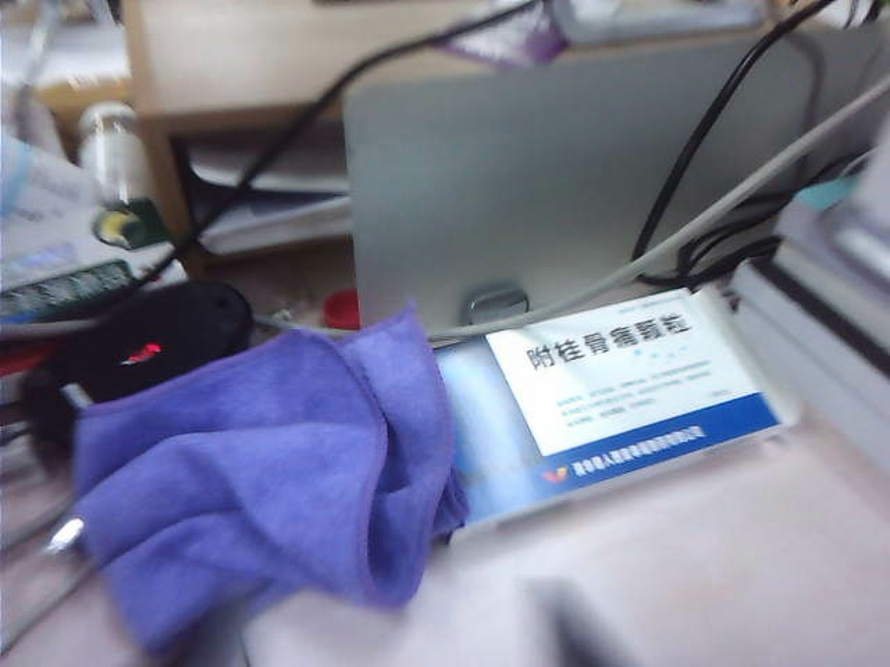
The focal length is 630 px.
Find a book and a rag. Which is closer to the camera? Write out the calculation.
Book: pixel (626, 377), depth ≈ 33.8 cm
Rag: pixel (266, 474), depth ≈ 26.7 cm
Depths: 26.7 < 33.8
Answer: rag
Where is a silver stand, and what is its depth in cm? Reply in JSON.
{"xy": [556, 182], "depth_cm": 35.8}
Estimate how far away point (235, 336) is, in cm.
33.0
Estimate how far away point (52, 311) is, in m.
0.315
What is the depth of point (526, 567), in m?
0.287
